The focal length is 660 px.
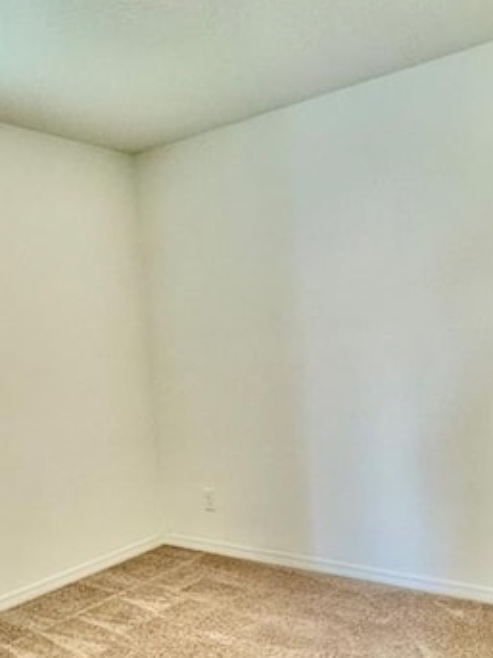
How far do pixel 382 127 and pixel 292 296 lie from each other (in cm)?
84

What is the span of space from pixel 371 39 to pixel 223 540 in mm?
2556

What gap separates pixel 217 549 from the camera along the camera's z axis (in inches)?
147

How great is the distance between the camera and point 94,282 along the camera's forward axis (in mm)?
3736

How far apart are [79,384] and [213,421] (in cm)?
79

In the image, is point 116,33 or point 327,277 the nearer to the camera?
point 116,33

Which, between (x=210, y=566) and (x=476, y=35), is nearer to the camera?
(x=476, y=35)

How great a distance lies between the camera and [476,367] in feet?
9.69

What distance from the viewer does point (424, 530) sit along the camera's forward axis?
10.0 feet

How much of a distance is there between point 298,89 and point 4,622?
282cm

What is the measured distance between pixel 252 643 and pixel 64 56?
7.93 ft

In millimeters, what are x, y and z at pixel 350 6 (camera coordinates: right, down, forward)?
(335, -1046, 2551)

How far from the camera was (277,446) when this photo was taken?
3.52 m

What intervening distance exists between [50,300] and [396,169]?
1.78m

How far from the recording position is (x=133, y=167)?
406 cm

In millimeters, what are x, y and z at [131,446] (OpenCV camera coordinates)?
(-701, 732, 3852)

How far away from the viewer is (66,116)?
11.0ft

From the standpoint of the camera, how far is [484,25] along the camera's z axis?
9.21 ft

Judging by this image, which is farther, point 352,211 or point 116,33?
point 352,211

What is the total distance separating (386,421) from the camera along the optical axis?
3.18m

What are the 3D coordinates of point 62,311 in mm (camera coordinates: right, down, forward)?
(-988, -54, 3515)
